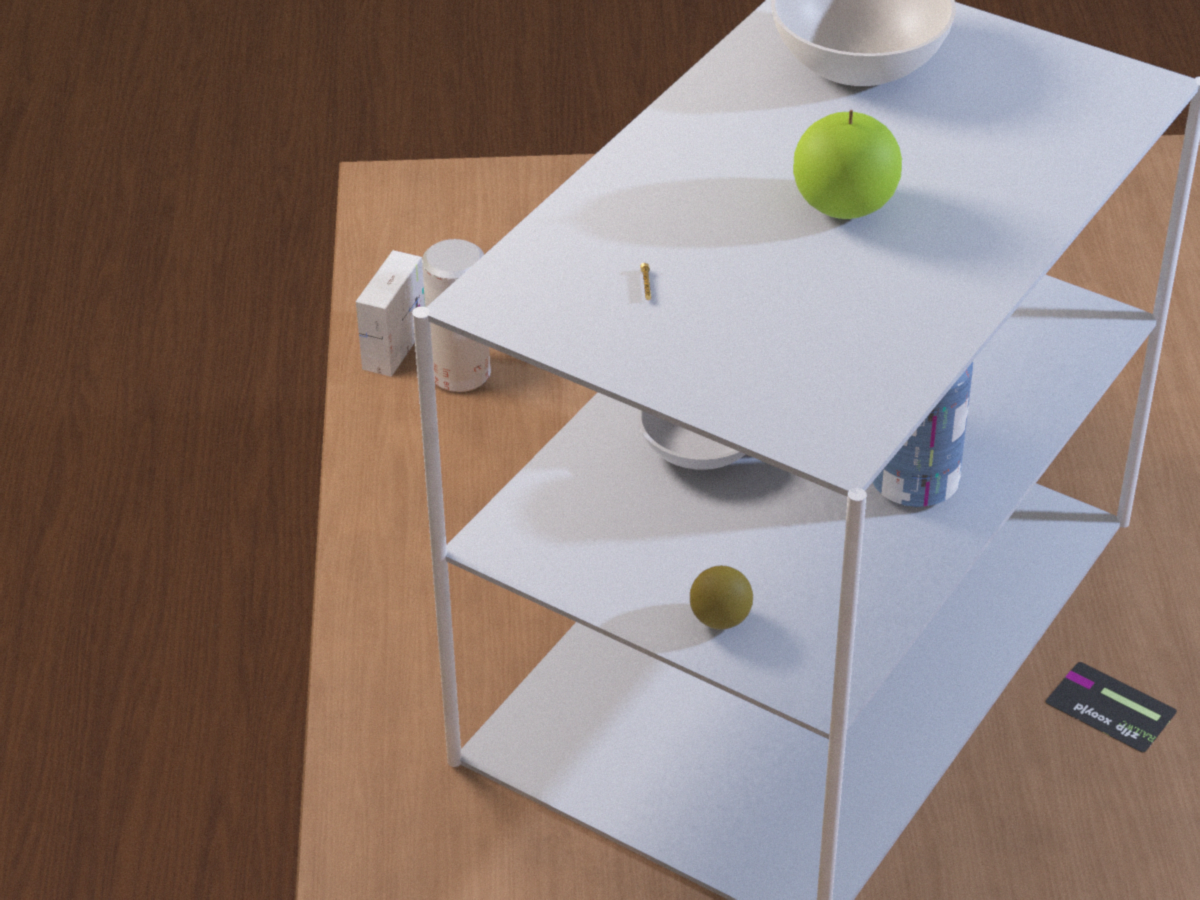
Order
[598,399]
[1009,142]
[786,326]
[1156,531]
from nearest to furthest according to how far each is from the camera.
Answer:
[786,326]
[1009,142]
[598,399]
[1156,531]

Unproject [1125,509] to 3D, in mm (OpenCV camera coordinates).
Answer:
(430, 49, 2047)

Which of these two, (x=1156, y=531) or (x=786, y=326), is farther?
(x=1156, y=531)

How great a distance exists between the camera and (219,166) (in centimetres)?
367.6

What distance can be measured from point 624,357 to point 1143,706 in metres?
0.594

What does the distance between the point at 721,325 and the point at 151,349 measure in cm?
191.5

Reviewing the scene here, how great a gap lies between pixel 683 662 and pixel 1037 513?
52.0cm

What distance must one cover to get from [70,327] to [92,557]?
0.456 meters

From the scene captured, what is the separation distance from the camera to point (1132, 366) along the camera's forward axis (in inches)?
87.10

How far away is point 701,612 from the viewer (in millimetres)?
1656

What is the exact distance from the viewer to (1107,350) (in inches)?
74.34

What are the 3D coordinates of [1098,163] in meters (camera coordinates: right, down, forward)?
(0.339, -0.195, 1.702)

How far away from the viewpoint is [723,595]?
5.407 ft

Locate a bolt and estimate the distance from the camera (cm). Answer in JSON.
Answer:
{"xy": [646, 281], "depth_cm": 160.3}

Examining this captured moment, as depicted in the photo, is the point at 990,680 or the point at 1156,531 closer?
the point at 990,680

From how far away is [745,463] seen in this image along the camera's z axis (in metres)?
1.799

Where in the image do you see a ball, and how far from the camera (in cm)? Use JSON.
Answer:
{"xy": [721, 597], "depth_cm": 164.8}

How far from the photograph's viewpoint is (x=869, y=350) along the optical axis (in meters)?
1.558

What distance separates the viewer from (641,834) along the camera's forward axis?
182.1 cm
